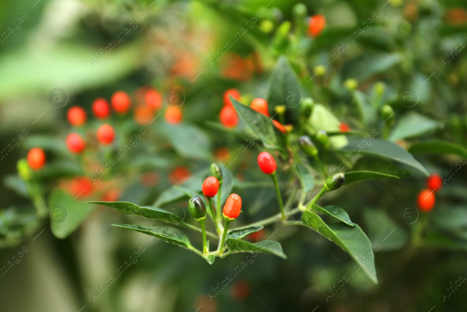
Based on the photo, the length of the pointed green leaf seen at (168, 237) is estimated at 47 millimetres.
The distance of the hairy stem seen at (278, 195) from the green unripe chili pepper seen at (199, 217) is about 40 millimetres.
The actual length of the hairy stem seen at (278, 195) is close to 23 millimetres.
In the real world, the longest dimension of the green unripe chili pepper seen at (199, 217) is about 26 millimetres.
